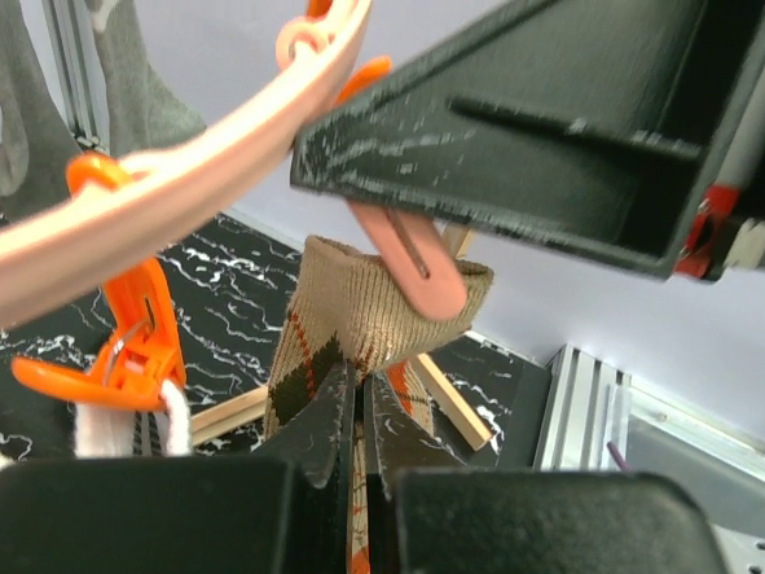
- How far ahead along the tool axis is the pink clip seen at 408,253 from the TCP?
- 9 millimeters
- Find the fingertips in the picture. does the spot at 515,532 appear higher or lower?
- lower
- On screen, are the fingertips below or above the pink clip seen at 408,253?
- below
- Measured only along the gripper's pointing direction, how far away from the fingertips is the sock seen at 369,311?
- 5 millimeters
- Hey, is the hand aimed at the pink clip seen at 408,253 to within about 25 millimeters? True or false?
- false
